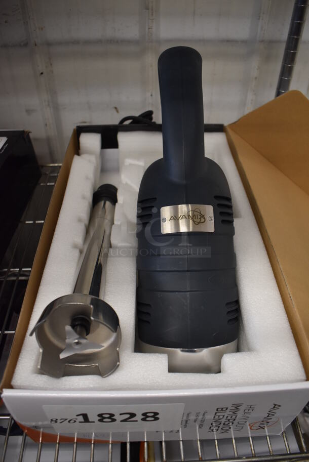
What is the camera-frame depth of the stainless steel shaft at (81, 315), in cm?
46.4
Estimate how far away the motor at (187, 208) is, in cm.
42.4
